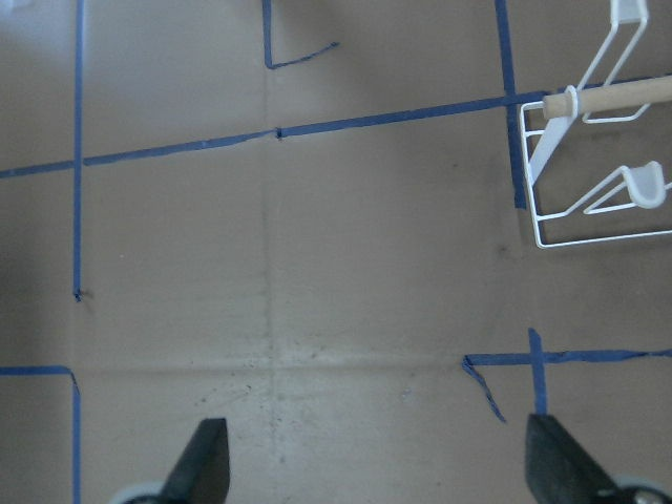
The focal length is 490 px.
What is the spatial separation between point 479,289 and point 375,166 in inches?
6.14

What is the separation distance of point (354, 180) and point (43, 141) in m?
0.39

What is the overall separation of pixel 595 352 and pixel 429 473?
7.17 inches

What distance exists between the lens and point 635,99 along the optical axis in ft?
0.90

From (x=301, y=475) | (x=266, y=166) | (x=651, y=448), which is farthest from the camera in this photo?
(x=266, y=166)

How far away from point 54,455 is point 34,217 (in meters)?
0.28

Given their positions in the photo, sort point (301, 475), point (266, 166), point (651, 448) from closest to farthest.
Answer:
point (651, 448), point (301, 475), point (266, 166)

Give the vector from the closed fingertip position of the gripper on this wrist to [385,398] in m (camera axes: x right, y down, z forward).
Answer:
(0.033, 0.081, 0.302)

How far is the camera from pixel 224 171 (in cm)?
52.8

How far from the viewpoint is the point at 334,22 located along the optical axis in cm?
51.2

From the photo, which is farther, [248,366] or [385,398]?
[248,366]

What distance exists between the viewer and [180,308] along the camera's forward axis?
52.5cm

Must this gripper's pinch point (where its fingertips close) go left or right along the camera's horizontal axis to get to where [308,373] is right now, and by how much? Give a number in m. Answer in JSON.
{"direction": "left", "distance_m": 0.041}

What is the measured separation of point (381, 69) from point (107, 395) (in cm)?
45.6

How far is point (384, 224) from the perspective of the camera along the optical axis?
1.571 ft

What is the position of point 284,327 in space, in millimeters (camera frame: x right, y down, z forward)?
(-55, 76, 494)

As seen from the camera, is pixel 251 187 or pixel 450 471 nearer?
pixel 450 471

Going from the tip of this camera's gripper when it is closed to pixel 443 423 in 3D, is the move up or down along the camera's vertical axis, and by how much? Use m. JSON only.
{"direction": "down", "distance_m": 0.099}

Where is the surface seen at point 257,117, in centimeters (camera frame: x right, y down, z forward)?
(-8.6, -14.5, 52.4)

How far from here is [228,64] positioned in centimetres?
53.9

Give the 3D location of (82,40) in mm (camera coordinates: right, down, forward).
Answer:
(-312, -258, 593)

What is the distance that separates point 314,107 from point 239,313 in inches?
8.97

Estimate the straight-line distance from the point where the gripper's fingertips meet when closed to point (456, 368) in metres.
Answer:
0.31

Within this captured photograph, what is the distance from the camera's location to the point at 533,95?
0.46 metres

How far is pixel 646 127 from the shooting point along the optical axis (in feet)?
1.41

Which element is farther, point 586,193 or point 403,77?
point 403,77

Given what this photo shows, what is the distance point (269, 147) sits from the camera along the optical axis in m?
0.52
